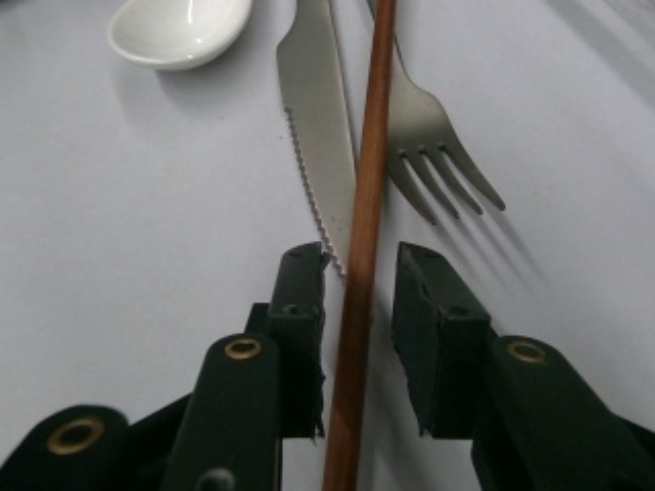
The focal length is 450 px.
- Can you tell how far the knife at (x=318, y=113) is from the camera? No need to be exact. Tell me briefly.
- Roughly 141 millimeters.
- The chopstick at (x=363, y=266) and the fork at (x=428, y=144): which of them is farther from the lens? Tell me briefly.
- The fork, I'd say.
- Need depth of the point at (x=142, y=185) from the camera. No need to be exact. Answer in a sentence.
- It's about 141 millimeters away.
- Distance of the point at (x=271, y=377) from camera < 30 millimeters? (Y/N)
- N
